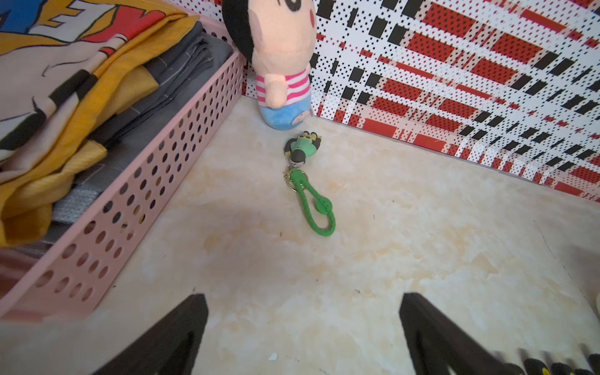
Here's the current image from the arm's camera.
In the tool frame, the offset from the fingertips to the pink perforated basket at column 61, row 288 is 0.145 metres left, 0.020 metres down and 0.024 metres forward.
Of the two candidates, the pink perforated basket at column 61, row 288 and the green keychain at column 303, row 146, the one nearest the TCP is the pink perforated basket.
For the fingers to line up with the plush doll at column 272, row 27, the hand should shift 0.031 metres left.
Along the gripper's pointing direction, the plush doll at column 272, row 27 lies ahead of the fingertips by 0.190 metres.
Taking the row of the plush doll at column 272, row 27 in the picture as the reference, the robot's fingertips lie below it.
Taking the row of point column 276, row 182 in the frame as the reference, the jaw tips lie below it.
